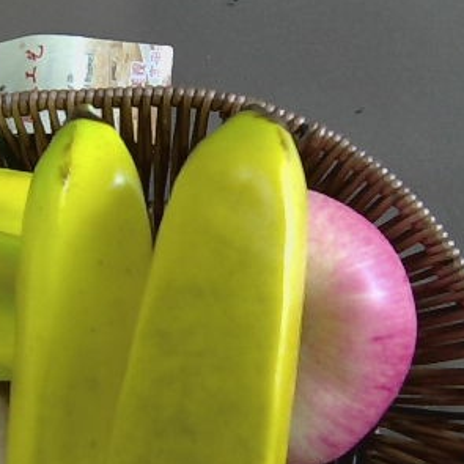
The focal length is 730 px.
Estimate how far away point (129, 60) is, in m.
0.285
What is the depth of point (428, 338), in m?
0.237
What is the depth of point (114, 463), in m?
0.174
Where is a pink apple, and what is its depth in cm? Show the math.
Position in the image: (359, 323)
Endpoints: (348, 448), (366, 219)
Apparent size = sqrt((366 - 348)**2 + (448 - 219)**2) = 230 px
Physical size ~ 6.4 cm
Distance from the camera = focal length * physical size / apparent size = 730 * 6.4 / 230 = 20.3 cm
